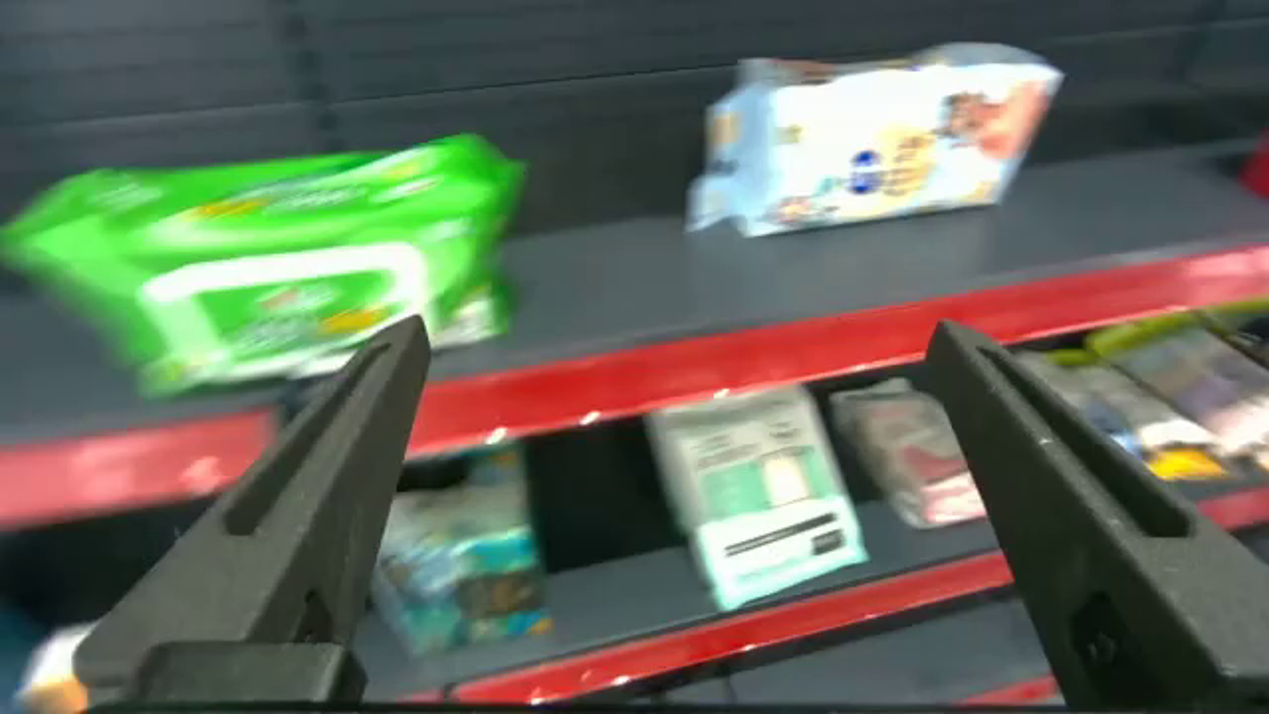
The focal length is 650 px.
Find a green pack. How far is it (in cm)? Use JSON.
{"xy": [240, 266], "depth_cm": 30.2}
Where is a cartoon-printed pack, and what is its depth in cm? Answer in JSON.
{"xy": [847, 141], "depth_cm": 44.0}
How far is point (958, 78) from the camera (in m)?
0.421
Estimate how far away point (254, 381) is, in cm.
36.4
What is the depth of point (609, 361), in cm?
38.1
